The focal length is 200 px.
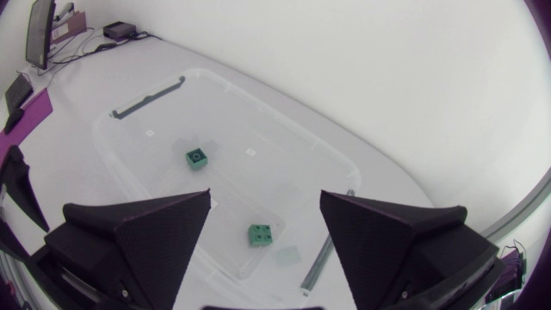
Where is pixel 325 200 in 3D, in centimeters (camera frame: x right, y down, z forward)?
(3.1, 3.0, 10.0)

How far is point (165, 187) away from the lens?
315 mm

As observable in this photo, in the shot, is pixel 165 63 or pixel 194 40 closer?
pixel 165 63

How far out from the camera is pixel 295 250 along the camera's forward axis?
30.2 centimetres

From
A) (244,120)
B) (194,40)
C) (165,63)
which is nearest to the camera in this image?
(244,120)

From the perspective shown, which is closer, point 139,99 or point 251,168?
point 139,99

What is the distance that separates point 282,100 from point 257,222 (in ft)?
1.245

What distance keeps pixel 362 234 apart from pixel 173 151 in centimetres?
38.2

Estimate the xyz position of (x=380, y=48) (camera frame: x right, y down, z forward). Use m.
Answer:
(0.280, -0.239, 0.383)

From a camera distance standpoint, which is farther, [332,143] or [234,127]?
[332,143]

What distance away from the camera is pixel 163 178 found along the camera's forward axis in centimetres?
32.3

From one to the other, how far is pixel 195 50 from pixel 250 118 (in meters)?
0.573

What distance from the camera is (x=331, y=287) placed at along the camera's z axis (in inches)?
10.40

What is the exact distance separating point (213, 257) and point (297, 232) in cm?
15.3

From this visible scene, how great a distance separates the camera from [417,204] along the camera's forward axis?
1.458ft

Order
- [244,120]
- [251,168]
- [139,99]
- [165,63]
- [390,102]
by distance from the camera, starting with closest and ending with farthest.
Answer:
1. [139,99]
2. [244,120]
3. [251,168]
4. [390,102]
5. [165,63]

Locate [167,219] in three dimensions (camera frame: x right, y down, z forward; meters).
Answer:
(-0.037, 0.027, 0.062)

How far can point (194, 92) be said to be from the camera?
289mm

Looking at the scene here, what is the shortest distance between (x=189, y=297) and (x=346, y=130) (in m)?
0.580

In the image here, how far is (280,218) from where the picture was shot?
33.5 centimetres

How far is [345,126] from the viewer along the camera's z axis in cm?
57.3

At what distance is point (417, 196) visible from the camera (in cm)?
46.6

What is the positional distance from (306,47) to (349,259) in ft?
1.723
